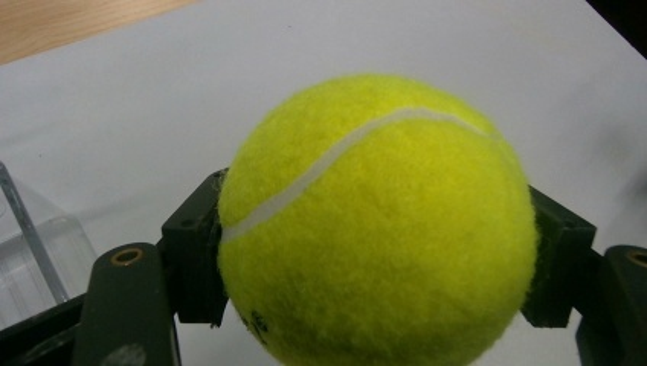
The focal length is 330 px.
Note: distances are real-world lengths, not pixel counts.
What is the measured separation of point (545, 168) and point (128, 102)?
341 mm

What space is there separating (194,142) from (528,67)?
329 mm

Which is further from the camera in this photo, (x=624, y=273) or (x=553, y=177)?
(x=553, y=177)

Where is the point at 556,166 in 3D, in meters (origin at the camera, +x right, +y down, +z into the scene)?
(0.211, -0.015, 0.299)

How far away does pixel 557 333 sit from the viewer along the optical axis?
239mm

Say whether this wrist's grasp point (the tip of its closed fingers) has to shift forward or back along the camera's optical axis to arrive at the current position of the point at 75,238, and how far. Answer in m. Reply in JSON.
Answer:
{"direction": "forward", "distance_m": 0.077}

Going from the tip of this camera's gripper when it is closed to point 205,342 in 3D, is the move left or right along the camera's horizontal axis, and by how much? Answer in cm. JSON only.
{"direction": "left", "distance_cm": 7.6}

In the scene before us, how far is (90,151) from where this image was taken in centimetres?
20.6

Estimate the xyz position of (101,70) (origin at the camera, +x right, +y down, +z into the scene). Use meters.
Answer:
(-0.152, -0.077, 0.225)

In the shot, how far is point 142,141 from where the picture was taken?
0.22 meters

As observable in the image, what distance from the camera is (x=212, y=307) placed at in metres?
0.08

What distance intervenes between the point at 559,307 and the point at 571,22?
437 mm

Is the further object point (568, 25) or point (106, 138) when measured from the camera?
point (568, 25)

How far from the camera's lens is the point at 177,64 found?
0.24m

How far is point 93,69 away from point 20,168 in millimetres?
79

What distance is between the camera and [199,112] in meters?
0.23

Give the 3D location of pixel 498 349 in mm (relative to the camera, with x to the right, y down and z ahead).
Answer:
(119, 113, 223)

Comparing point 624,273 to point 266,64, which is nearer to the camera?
point 624,273

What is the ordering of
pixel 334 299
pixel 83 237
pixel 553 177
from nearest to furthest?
pixel 334 299
pixel 83 237
pixel 553 177

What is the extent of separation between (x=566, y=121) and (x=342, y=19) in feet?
0.79

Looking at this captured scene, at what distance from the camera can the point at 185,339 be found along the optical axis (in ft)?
0.60

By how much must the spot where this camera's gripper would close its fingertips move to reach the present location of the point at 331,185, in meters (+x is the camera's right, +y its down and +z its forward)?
(-0.009, -0.002, -0.063)

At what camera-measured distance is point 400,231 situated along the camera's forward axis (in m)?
0.05

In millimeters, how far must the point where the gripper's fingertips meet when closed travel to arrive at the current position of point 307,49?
198

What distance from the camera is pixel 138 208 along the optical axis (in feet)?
0.66

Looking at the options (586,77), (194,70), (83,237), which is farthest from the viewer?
(586,77)

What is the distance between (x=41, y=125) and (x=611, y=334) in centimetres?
27.9
